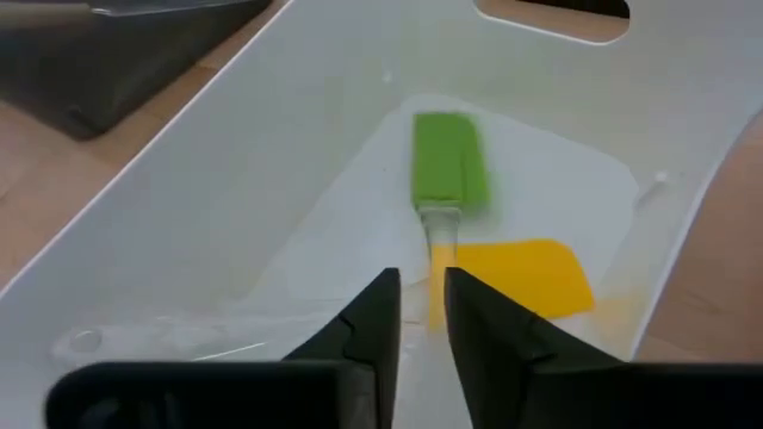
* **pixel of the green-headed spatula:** (x=447, y=161)
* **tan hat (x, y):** no tan hat in this image
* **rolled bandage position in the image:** not in frame
